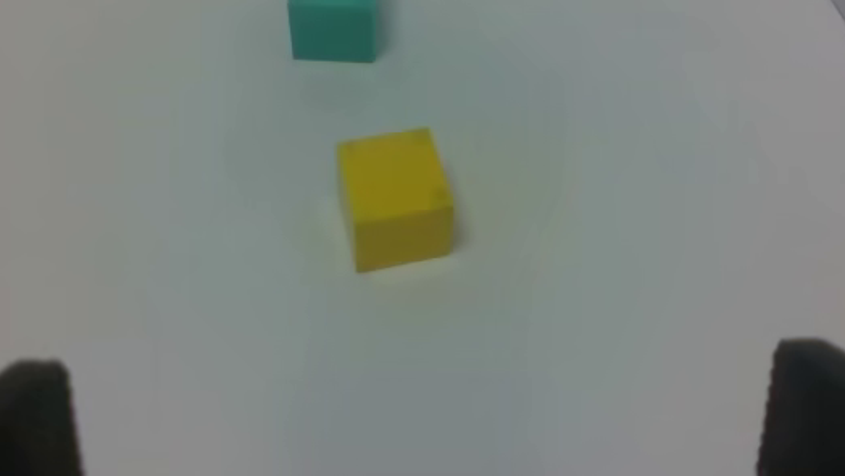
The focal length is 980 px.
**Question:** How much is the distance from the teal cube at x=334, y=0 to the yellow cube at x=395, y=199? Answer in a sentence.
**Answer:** A string stretched from the teal cube at x=334, y=0 to the yellow cube at x=395, y=199 would measure 12.2 cm.

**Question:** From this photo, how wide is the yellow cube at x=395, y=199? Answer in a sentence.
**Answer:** To fit around the yellow cube at x=395, y=199, the fingers should spread 4.4 cm.

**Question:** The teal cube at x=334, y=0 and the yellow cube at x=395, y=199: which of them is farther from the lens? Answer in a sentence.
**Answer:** Of the teal cube at x=334, y=0 and the yellow cube at x=395, y=199, the one sitting further away is the teal cube.

